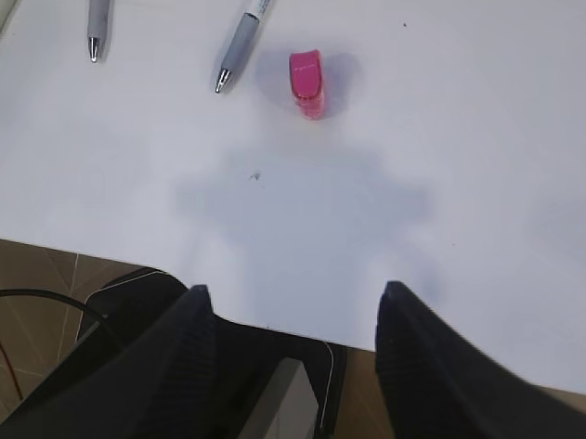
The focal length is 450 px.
Q1. What's the distance between the pink sharpener at pixel (306,82) and pixel (362,129)? Answer in mm. Roughly is fine. Just the number.
A1. 53

Q2. how far between pixel (434,56) and pixel (5,217)
Answer in mm. Roughly is fine. Just the number.
A2. 316

Q3. Which is nearest the camera out of the pink sharpener at pixel (306,82) and pixel (5,217)?
A3. pink sharpener at pixel (306,82)

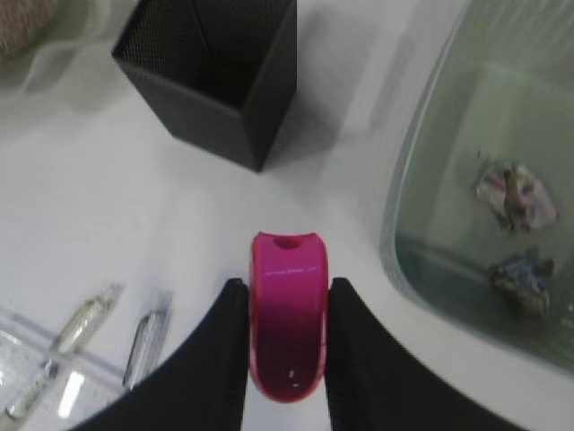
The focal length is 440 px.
Q4. What's the distance between pixel (312,268) and the pink pencil sharpener at pixel (289,314)? Answer in mm. Roughly is fine. Just the number.
A4. 12

Q5. how far between pixel (99,192) and pixel (59,282)
Answer in mm. Roughly is fine. Just the number.
A5. 67

Q6. Which is nearest the camera out of pixel (59,282) and the pink pencil sharpener at pixel (289,314)?
A6. pink pencil sharpener at pixel (289,314)

